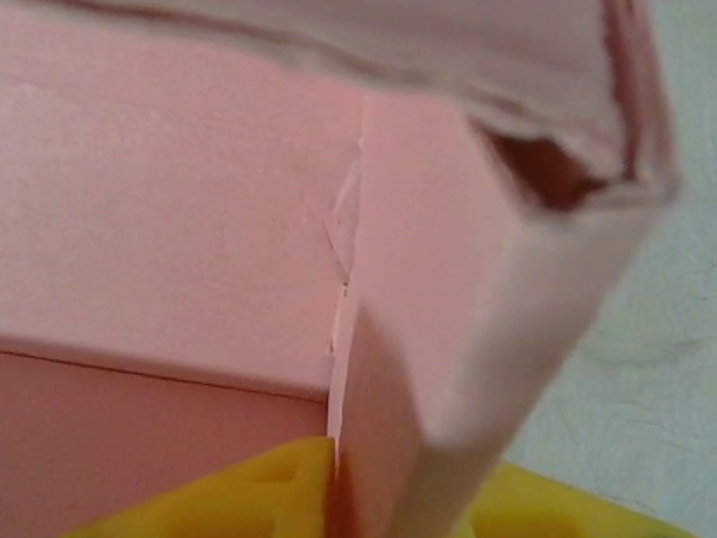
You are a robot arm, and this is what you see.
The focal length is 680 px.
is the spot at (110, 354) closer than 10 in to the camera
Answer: yes
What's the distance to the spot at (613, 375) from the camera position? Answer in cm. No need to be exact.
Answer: Maybe 26 cm.
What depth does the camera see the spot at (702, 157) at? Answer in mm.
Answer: The spot at (702, 157) sits about 280 mm away.
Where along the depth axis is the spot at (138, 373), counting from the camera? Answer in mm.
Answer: It's 174 mm away.
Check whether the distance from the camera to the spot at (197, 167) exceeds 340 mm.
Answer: no
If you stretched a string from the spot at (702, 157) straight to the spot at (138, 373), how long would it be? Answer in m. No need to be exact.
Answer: About 0.24 m.
